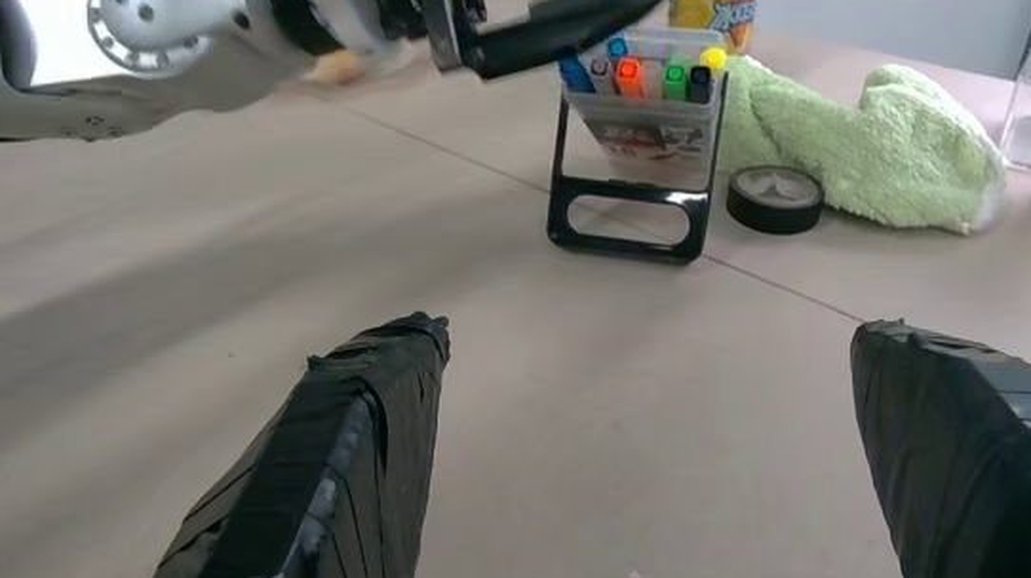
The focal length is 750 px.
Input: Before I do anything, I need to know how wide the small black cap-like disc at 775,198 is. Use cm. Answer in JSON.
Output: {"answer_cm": 4.7}
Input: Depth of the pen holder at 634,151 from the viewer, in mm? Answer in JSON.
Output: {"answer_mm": 386}
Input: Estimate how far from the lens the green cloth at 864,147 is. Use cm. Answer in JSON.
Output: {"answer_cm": 37.7}
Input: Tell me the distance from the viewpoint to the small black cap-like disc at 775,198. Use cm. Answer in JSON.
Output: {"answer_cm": 37.5}
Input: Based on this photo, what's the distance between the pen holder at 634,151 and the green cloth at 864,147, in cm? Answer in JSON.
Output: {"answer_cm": 11.6}
